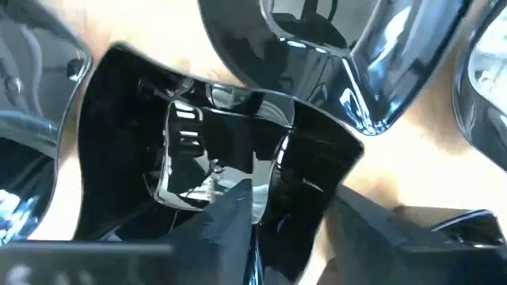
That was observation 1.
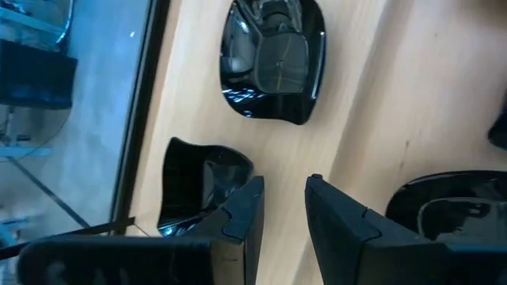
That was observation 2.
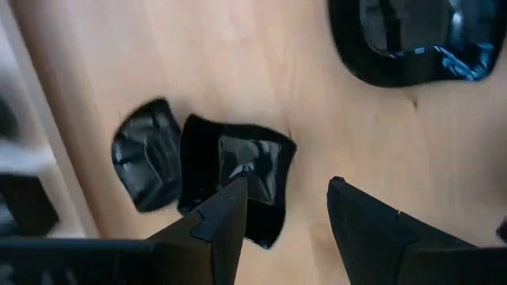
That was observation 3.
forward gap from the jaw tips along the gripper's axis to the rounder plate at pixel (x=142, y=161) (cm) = 10.0
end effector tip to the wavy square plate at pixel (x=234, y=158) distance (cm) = 9.5
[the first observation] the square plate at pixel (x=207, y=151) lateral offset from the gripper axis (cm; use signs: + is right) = -3.0
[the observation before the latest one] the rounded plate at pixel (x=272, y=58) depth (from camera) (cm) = 17.8
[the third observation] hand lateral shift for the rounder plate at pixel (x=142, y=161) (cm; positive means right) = -10.5
